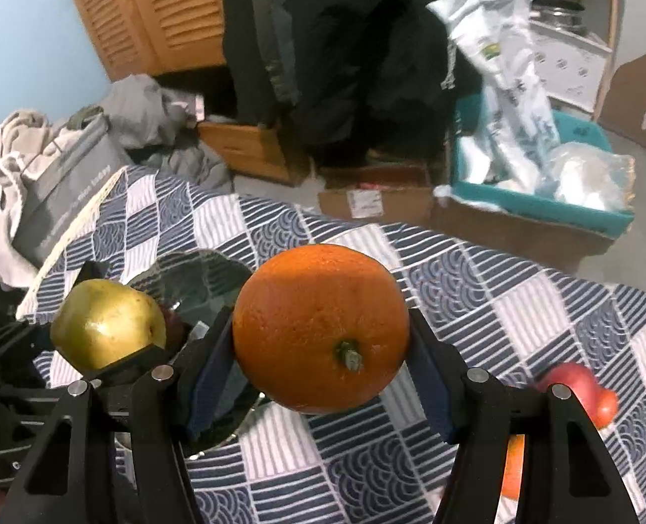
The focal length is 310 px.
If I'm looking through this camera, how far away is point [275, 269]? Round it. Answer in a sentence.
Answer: From where the picture was taken, point [275, 269] is about 10 cm away.
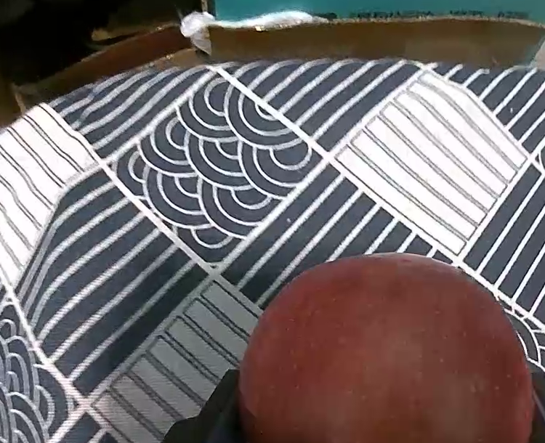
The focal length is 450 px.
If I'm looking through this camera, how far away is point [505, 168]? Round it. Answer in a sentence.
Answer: From where the picture was taken, point [505, 168] is about 20 cm away.
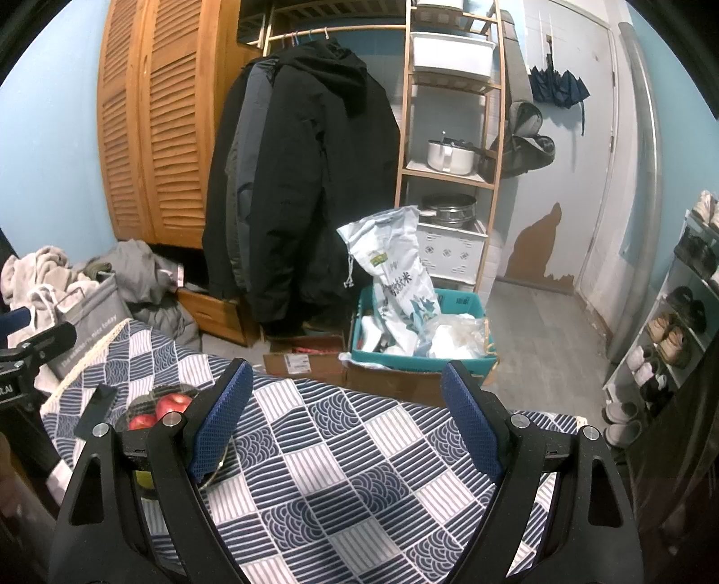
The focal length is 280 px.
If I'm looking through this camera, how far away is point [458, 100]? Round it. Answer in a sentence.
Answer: From where the picture was taken, point [458, 100] is about 78 cm away.
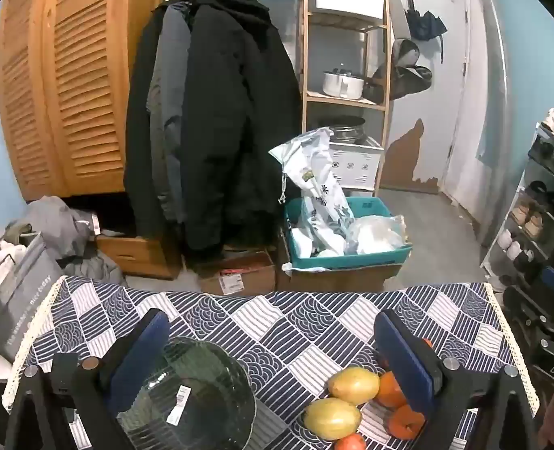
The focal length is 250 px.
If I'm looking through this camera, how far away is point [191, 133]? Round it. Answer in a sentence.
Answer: From where the picture was taken, point [191, 133] is about 54 cm away.
